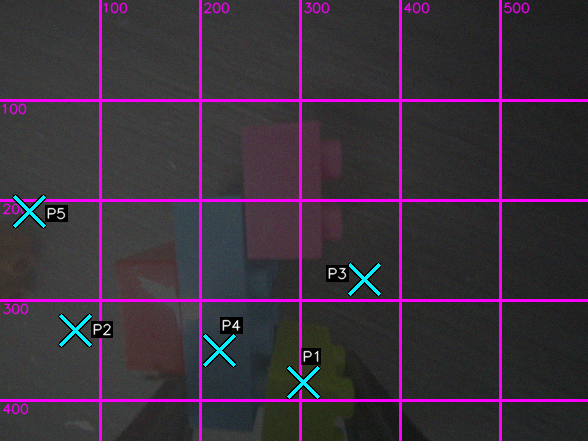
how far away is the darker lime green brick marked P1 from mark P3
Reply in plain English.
That's roughly 4.2 centimeters.

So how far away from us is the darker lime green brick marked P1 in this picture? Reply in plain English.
The darker lime green brick marked P1 sits about 6.2 centimeters away.

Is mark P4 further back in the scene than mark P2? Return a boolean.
false

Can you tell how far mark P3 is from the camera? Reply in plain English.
About 9.2 centimeters from the camera.

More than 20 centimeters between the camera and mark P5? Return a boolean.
false

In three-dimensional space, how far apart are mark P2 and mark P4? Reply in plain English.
Close to 9.5 centimeters.

